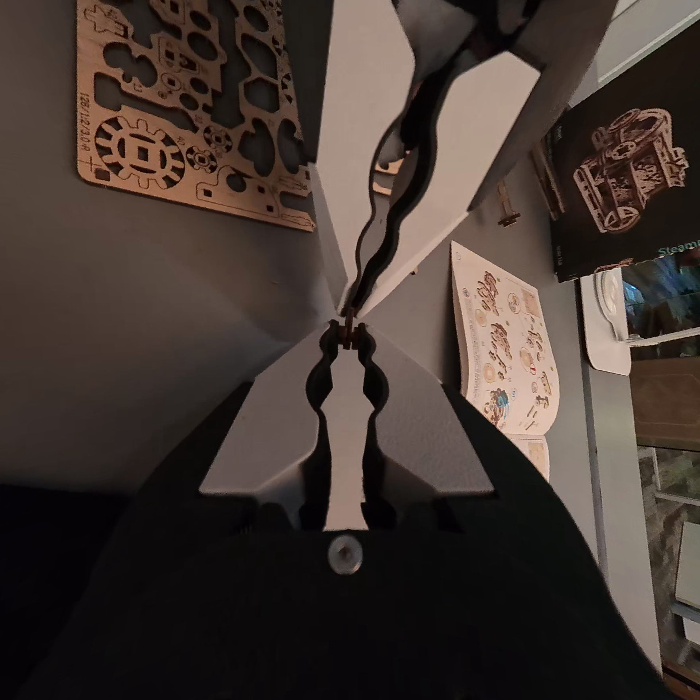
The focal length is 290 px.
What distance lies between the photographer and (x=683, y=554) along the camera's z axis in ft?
9.447

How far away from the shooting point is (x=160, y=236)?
126mm

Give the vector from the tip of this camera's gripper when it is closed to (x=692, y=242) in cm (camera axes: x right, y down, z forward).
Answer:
(29.6, -7.9, 9.9)

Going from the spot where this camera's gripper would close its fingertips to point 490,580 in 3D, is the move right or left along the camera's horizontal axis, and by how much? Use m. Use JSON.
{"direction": "right", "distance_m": 0.024}

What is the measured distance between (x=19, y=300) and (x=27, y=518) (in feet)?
0.231

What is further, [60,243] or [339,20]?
[60,243]

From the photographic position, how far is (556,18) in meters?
0.081

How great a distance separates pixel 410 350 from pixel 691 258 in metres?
5.143

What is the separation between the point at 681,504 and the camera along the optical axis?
10.211 ft

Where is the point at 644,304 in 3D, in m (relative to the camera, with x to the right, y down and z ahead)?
(2.632, -0.403, 2.629)

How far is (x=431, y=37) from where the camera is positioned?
96mm

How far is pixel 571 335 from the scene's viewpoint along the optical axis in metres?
0.351

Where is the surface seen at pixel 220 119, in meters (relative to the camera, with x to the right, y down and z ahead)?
(-0.064, -0.115, 0.146)

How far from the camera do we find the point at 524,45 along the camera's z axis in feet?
0.275

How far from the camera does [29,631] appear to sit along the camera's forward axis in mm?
80

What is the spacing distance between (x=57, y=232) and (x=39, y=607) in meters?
0.120

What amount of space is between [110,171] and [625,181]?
1.379 feet

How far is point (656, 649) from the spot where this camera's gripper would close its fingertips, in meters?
0.619

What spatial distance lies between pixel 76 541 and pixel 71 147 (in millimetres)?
140

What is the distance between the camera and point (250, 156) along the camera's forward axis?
153mm

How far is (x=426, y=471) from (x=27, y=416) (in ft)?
0.425

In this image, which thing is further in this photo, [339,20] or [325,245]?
[325,245]

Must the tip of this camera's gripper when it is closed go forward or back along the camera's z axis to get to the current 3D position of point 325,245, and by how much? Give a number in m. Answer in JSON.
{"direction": "back", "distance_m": 0.036}

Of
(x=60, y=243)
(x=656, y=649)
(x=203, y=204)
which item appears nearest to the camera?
(x=60, y=243)

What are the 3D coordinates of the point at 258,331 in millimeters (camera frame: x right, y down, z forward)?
(-45, -9, 145)

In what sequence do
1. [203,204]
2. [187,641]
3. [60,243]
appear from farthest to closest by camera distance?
[203,204], [60,243], [187,641]
